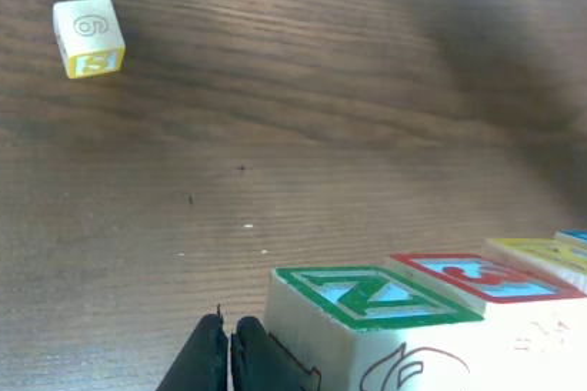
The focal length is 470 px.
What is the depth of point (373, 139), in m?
0.326
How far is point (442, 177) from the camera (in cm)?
33.9
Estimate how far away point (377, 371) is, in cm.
6.9
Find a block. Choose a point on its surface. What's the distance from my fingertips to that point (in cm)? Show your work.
Where the fingertips would meet: at (228, 340), depth ≈ 9.5 cm
Block: at (84, 24), depth ≈ 24.1 cm
Ahead = object depth - fingertip depth = 24.1 - 9.5 = 14.6 cm
Right of the fingertips ≈ -7.6 cm
Down from the fingertips ≈ -11.3 cm
Distance = sqrt(ahead^2 + right^2 + down^2) = sqrt(14.6^2 + (-7.6)^2 + (-11.3)^2) = 20.0 cm
